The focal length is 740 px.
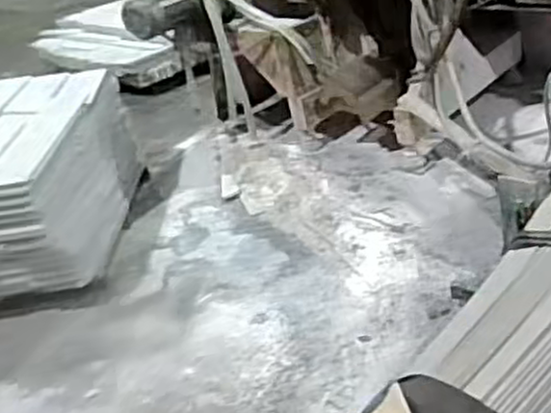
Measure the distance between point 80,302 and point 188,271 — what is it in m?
0.353

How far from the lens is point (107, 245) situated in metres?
2.815

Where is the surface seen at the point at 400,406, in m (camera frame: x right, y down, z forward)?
(0.165, 0.265, 0.967)

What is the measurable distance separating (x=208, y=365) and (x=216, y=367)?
2.6 centimetres

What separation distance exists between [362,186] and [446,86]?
0.512m

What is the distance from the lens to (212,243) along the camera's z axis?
2.833m

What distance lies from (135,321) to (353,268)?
0.710 m

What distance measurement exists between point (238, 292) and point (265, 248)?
9.85 inches

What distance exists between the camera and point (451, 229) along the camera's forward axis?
2.507 meters

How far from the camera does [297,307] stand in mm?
2372

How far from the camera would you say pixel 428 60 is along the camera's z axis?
2.851m

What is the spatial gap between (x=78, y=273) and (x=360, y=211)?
3.194ft

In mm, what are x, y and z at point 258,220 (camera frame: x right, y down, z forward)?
(-48, 56, 2901)

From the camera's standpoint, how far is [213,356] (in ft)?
7.465

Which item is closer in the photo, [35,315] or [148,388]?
[148,388]

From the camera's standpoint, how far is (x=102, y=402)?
7.294 feet

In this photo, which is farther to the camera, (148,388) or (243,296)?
(243,296)

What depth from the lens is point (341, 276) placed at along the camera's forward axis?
2.452 metres

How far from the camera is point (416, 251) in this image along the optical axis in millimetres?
2461

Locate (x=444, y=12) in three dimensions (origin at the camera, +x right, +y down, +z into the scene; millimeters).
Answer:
(655, -755, 2821)
